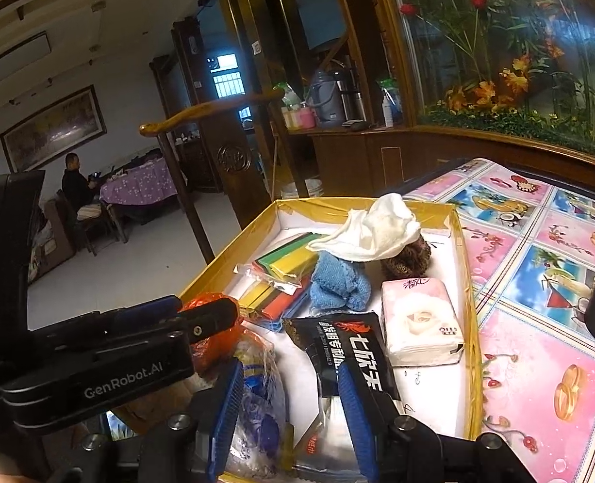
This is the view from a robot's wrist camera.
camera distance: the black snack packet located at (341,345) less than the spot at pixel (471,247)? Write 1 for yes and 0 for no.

1

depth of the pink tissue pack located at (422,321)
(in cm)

Estimated at 18.9 cm.

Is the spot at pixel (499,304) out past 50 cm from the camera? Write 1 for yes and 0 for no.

0

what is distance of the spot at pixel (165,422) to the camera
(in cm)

6.8 cm.

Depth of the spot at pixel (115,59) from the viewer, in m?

3.562 m.

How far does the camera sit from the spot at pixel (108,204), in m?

Roughly 2.974 m from the viewpoint.

